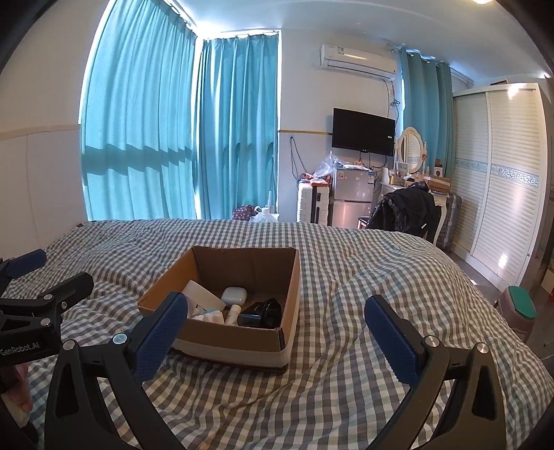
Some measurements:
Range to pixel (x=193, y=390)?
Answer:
~23 centimetres
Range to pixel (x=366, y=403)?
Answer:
~16 centimetres
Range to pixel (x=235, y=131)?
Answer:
~222 centimetres
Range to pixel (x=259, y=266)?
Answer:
~41 centimetres
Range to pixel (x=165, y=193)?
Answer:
~161 centimetres
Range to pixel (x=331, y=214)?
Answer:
~202 centimetres
